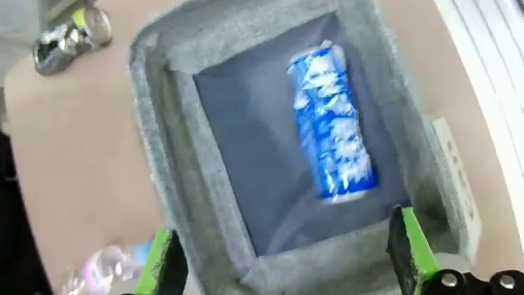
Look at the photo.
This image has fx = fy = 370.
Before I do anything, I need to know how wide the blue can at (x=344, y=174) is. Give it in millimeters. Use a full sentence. The width across the blue can at (x=344, y=174) works out to 52 mm.
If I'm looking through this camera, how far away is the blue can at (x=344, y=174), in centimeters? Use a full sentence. The blue can at (x=344, y=174) is at a depth of 29.4 cm.
